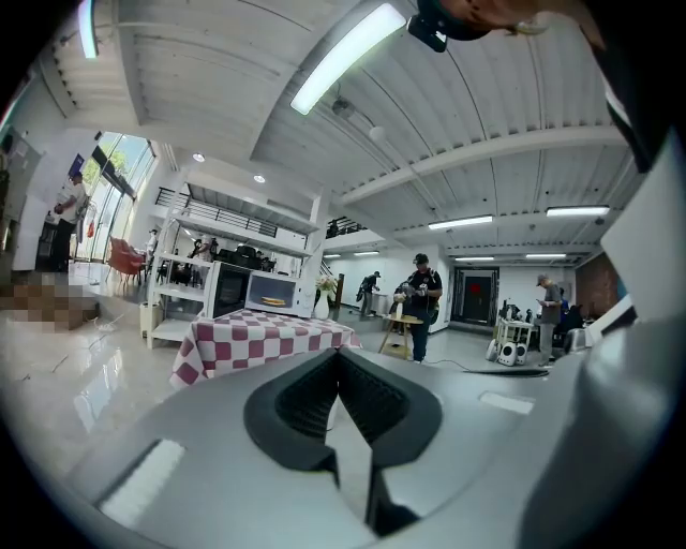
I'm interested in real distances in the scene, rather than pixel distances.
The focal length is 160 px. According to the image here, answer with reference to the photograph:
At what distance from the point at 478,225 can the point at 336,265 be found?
4.642 m

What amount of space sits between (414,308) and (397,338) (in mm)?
1422

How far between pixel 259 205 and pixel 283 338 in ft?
5.725

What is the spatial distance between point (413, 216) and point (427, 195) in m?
0.815

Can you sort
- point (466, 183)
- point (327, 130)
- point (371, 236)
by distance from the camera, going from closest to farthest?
point (327, 130) → point (466, 183) → point (371, 236)

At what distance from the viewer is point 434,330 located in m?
4.291

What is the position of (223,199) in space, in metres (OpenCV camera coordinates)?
(-1.483, -0.906, 1.681)

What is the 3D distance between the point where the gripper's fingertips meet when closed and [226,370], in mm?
723

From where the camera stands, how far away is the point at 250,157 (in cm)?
198.4

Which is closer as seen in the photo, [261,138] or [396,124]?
[396,124]

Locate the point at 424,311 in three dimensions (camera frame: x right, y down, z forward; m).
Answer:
(1.164, 0.555, 2.071)

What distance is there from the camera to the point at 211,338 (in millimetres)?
497

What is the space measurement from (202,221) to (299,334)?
1706mm

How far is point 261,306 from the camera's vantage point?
0.911 metres

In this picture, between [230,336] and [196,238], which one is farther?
[196,238]

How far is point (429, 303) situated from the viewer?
6.930 feet

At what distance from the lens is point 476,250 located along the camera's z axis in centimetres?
405.2

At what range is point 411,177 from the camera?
201.8 centimetres

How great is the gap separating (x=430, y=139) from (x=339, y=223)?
4713 millimetres

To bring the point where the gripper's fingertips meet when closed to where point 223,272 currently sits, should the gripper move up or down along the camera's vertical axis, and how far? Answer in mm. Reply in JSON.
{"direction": "up", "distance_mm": 48}

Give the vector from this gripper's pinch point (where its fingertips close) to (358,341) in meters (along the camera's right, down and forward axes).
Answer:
(0.092, 0.350, 0.776)

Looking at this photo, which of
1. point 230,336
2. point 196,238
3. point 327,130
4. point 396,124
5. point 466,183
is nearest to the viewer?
point 230,336

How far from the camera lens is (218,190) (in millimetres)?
1464

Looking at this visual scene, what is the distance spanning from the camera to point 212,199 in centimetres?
168.5

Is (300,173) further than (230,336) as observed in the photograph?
Yes

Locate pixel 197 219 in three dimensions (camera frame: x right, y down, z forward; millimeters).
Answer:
(-1547, -566, 1364)

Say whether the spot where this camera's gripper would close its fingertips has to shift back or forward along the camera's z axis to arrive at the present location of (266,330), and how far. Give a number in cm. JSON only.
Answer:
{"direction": "forward", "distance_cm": 51.8}
